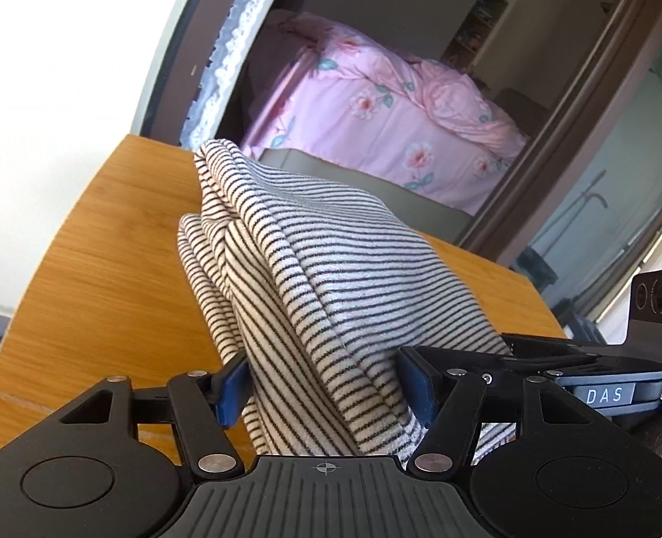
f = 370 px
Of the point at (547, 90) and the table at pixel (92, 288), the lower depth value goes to the table at pixel (92, 288).
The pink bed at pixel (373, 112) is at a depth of 112.8 cm.
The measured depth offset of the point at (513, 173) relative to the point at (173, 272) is 59.7 cm.
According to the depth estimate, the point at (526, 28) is 246.4 cm from the camera.
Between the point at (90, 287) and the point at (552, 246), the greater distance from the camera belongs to the point at (552, 246).
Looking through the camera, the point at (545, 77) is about 235.0 cm away.
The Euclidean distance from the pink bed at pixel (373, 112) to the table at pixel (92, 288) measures 113.3 cm.
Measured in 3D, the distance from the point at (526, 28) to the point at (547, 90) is 76.8 cm.
